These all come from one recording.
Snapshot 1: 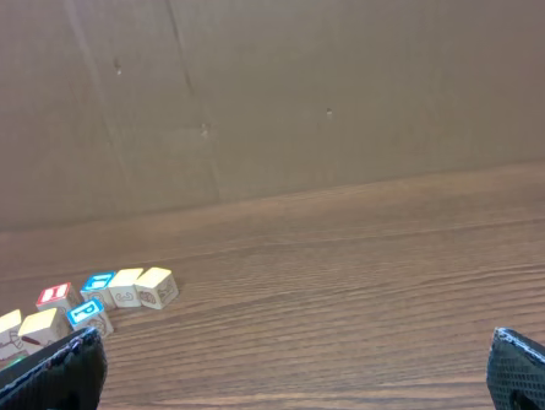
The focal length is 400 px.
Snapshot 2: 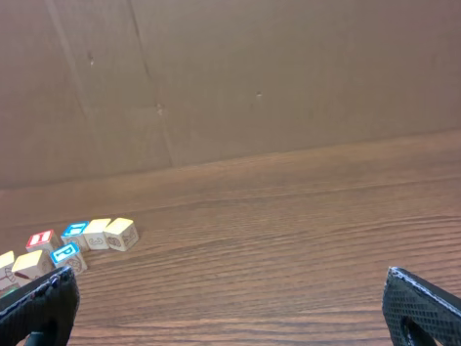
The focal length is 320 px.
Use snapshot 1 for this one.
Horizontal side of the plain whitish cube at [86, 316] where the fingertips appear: right
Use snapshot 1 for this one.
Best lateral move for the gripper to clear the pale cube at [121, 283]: right.
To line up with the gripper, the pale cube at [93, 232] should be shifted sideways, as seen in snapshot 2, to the right.
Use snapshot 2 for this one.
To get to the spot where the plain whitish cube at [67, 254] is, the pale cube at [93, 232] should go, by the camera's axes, 1.6 cm left, 2.0 cm down and 3.6 cm back.
